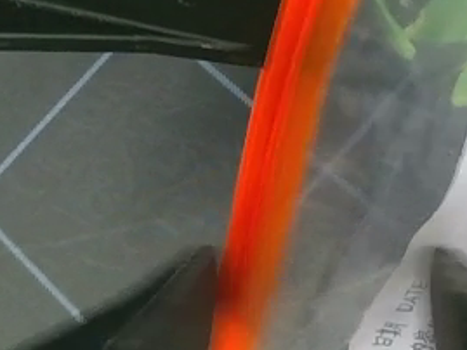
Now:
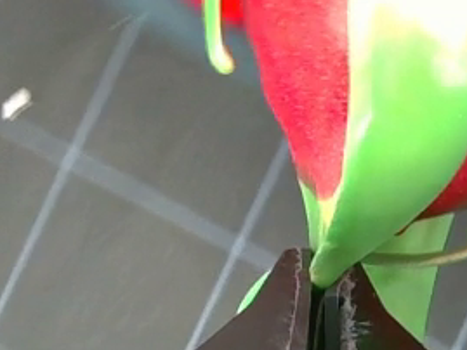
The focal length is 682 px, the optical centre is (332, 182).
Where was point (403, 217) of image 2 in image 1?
moved
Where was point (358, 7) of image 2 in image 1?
moved
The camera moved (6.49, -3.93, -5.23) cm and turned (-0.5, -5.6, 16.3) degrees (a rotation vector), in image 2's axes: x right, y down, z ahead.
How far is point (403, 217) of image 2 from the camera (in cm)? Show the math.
In image 1: it moved, so can't triangulate
Depth by eye: about 10.2 cm
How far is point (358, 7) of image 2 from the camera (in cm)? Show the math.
In image 1: it moved, so can't triangulate
Depth by eye: about 9.5 cm
